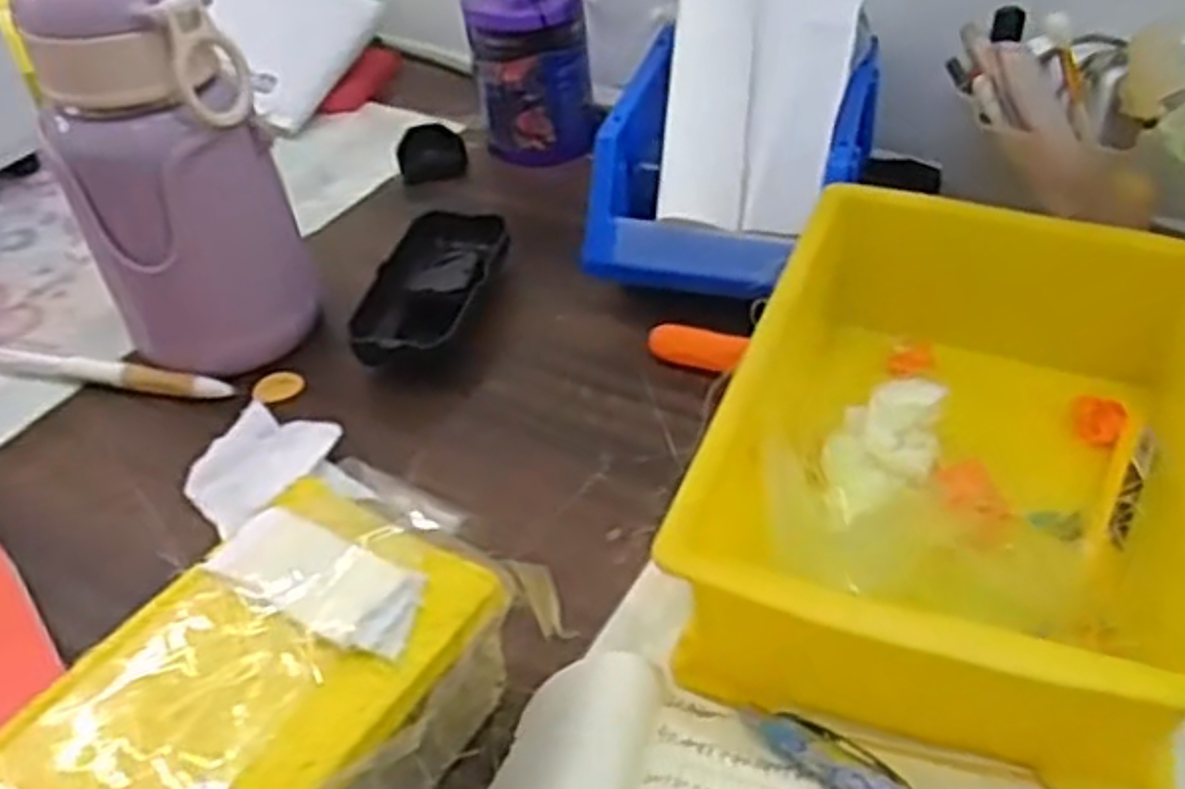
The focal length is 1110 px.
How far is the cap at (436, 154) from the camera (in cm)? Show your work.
Edges: (395, 154), (468, 154)
Actual size ≈ 4.3 cm
Size in the image = 468 − 395 = 73 px
Depth = focal length × actual size ÷ size in the image = 1110 × 4.3 ÷ 73 = 65.4 cm
